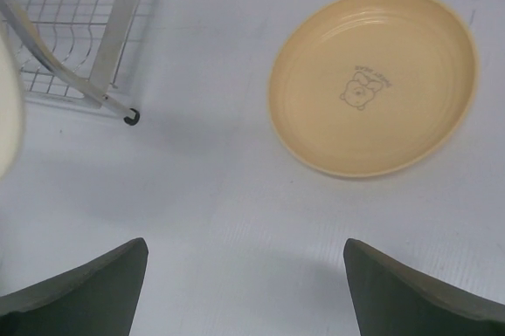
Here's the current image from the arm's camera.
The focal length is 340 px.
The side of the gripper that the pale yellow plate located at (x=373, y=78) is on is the right.
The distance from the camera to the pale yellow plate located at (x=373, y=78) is 36cm.
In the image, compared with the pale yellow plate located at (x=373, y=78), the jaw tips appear lower.
